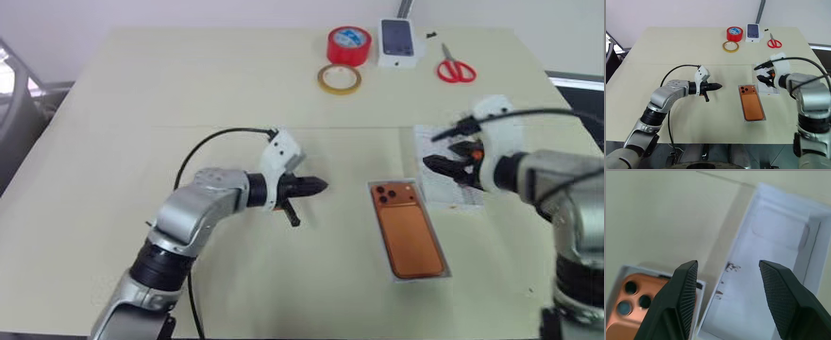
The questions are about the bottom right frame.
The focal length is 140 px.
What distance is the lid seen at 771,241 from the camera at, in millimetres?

188 millimetres

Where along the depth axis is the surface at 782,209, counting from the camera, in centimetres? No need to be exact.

20 centimetres

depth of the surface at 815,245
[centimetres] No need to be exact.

19 centimetres

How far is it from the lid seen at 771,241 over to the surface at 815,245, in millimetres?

60 millimetres

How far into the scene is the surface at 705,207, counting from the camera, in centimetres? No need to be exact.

20 centimetres

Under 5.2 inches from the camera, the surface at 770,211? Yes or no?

no

